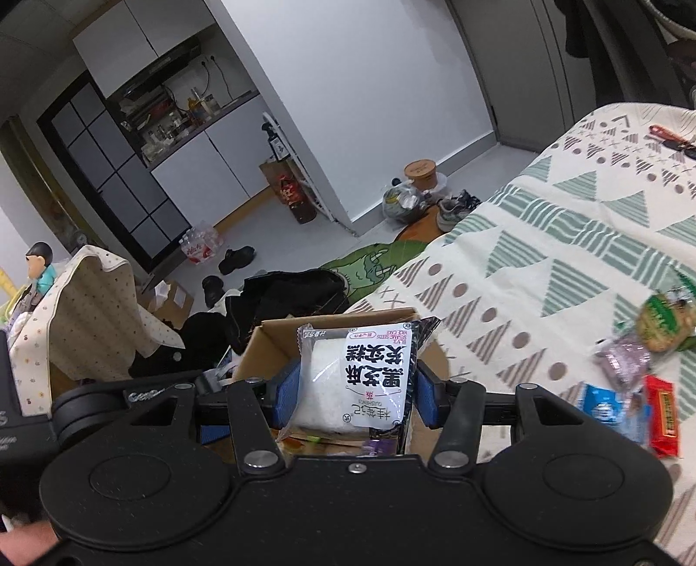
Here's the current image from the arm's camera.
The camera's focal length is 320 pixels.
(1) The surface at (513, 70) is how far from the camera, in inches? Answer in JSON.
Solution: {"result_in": 41.2}
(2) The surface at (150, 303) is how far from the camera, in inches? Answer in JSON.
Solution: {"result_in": 60.2}
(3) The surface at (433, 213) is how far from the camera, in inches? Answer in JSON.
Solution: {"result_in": 48.7}
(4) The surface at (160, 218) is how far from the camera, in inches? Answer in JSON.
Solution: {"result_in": 96.1}
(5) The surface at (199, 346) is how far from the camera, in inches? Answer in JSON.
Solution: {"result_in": 43.3}
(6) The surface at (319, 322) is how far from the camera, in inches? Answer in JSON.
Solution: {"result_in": 10.1}
